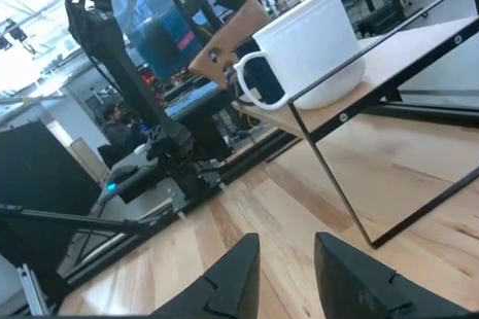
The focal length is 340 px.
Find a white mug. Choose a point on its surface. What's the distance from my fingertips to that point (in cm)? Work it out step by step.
Where the fingertips would meet: pixel (286, 242), depth ≈ 10.9 cm
White mug: pixel (307, 42), depth ≈ 29.3 cm
Ahead = object depth − fingertip depth = 29.3 − 10.9 = 18.4 cm
Right of the fingertips ≈ 3.6 cm
Down from the fingertips ≈ -14.5 cm
Total distance = √(ahead² + right² + down²) = √(18.4² + 3.6² + (-14.5)²) = 23.7 cm
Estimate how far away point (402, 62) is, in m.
0.318
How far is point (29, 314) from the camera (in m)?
0.697
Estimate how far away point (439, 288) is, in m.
0.271
